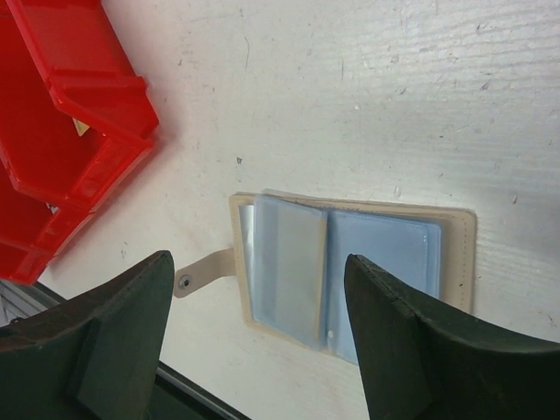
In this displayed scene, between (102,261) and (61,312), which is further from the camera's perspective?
(102,261)

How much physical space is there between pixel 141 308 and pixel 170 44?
0.240 meters

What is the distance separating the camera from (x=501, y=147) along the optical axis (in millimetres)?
180

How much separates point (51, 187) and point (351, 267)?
30.0 centimetres

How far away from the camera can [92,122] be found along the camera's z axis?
0.879 ft

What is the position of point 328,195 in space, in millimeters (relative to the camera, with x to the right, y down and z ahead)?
(29, -9, 241)

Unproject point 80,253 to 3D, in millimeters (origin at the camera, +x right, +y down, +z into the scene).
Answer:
(-238, 52, 466)

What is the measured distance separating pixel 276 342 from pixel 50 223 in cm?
25.6

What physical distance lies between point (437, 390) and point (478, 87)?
151 millimetres

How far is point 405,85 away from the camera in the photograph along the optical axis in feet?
0.652

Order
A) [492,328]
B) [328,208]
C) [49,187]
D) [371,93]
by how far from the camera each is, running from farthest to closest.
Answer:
1. [49,187]
2. [328,208]
3. [371,93]
4. [492,328]

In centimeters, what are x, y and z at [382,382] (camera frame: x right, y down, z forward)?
(2.6, 4.4, 10.3)

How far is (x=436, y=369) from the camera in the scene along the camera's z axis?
72 mm

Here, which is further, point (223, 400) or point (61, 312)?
point (223, 400)

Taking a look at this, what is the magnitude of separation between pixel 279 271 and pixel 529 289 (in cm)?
14.1

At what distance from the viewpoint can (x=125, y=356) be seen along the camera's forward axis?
95 millimetres

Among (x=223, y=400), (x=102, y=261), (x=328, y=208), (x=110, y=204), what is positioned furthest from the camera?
(x=102, y=261)

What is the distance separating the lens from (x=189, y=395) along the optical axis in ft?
1.283

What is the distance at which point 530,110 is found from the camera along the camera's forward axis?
17.0 cm

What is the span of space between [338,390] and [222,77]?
22.6cm

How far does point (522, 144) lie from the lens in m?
0.175

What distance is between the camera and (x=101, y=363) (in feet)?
0.265

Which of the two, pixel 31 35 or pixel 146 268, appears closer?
pixel 146 268
